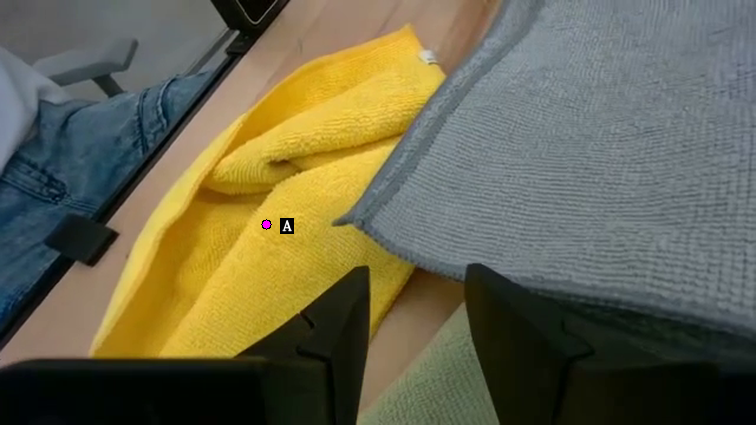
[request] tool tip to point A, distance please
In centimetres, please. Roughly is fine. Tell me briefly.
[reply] About 9 cm.
